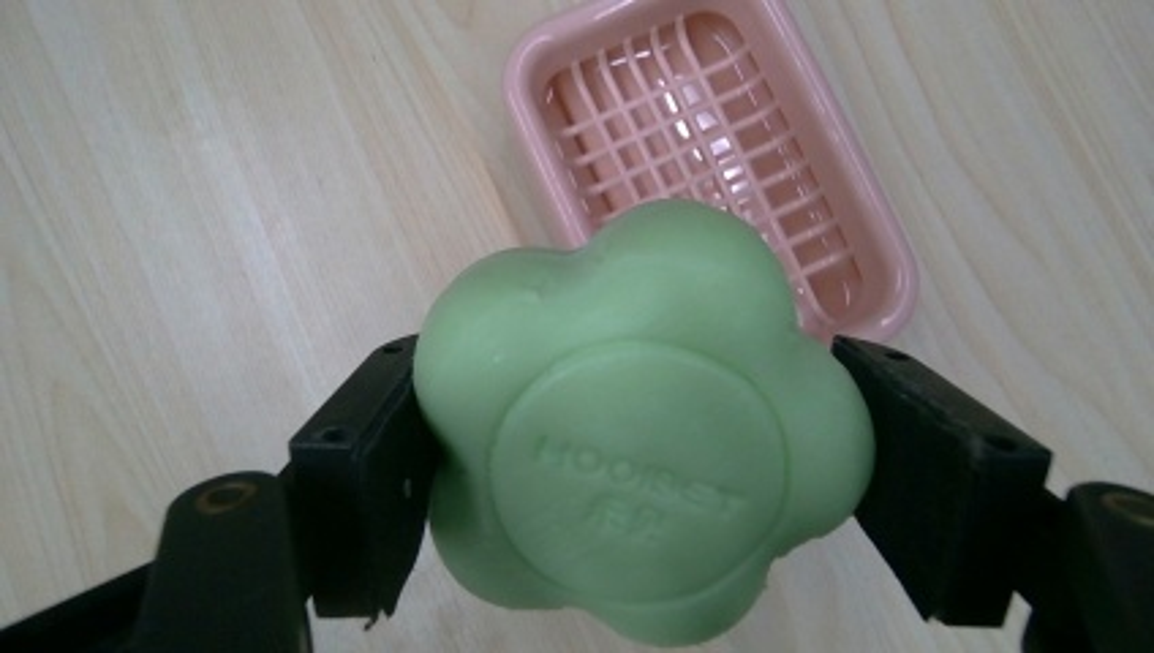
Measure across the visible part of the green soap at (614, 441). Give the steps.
Real size ≈ 5.7 cm
Edges: (434, 502), (839, 367)
Size in the image = sqrt((839 - 434)^2 + (502 - 367)^2) = 427 px
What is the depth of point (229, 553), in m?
0.056
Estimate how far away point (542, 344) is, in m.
0.068
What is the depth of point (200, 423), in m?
0.190
